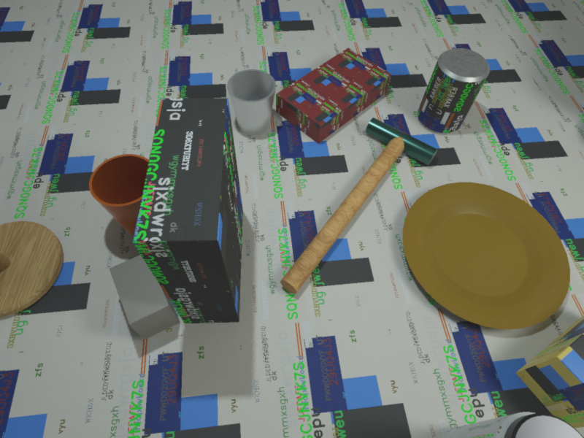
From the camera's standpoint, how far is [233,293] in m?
0.422

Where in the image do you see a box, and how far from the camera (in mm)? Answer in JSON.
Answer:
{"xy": [332, 94], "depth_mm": 637}

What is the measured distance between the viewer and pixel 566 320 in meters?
0.494

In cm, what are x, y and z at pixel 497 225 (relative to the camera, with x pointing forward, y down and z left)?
(55.9, 1.0, -28.6)

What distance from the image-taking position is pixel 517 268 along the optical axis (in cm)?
52.6

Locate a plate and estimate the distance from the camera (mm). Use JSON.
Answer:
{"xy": [486, 255], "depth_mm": 534}

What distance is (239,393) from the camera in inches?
17.29

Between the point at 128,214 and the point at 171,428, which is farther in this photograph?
the point at 128,214

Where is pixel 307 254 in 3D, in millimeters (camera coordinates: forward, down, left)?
(503, 44, -20)

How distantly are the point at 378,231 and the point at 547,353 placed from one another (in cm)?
23.5

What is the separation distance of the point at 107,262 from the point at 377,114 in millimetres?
469

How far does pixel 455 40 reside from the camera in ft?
2.582

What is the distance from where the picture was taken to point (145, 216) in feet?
1.040

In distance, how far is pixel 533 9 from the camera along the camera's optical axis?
85.4 cm

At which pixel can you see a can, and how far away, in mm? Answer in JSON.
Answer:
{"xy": [452, 90], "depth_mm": 579}

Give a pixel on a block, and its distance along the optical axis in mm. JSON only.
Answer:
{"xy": [143, 298], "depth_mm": 432}

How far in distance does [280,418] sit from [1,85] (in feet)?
2.290

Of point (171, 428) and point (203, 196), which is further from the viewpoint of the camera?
point (171, 428)

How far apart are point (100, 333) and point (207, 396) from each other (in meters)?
0.148

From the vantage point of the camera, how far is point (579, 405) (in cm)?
39.6

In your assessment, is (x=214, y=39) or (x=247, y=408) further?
(x=214, y=39)
